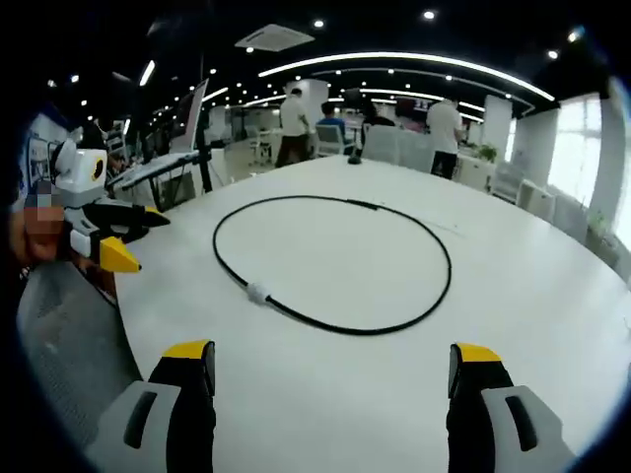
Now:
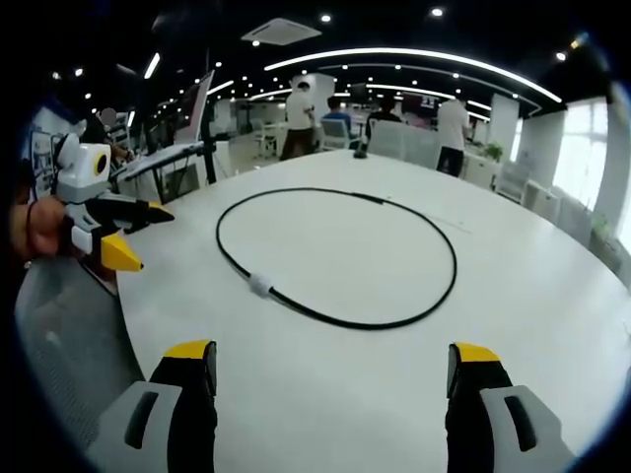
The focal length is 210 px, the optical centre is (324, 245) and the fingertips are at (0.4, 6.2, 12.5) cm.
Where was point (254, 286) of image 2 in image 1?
[251, 295]
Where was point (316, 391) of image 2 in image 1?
[315, 394]
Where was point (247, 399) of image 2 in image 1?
[246, 401]
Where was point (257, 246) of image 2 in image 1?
[254, 255]
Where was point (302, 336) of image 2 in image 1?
[300, 342]
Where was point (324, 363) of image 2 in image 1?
[322, 367]
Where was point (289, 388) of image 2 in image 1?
[287, 391]
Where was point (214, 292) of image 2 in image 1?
[212, 300]
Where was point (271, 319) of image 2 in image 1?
[268, 326]
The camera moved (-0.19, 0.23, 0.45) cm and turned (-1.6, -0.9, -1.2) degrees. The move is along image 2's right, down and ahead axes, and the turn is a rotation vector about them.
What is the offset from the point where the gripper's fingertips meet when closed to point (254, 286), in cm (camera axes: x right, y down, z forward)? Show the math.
In image 1: (251, 295)
Lens distortion: small
Corrected for the turn = (251, 295) rotated by (1.6, 0.9, 1.2) degrees = (254, 287)
Disparity in y = 287 - 286 = 1 px, too small to triangulate
Estimated depth: about 25.4 cm
Right of the camera: about -9.0 cm
Down from the camera: about 5.2 cm
From the fingertips = (right, down, depth) - fingertips = (-9.0, 5.2, 25.4) - (0.4, 6.2, 12.5) = (-9.4, -1.0, 12.9) cm
Would closing now pinch that exact spot? no
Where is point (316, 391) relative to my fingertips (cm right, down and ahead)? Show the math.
In image 1: (315, 394)
Lens distortion: too large to triangulate
Estimated depth: about 15.4 cm
Right of the camera: about -0.7 cm
Down from the camera: about 13.0 cm
From the fingertips = (right, down, depth) - fingertips = (-0.7, 13.0, 15.4) - (0.4, 6.2, 12.5) = (-1.1, 6.8, 2.9) cm
Would closing now pinch that exact spot? no
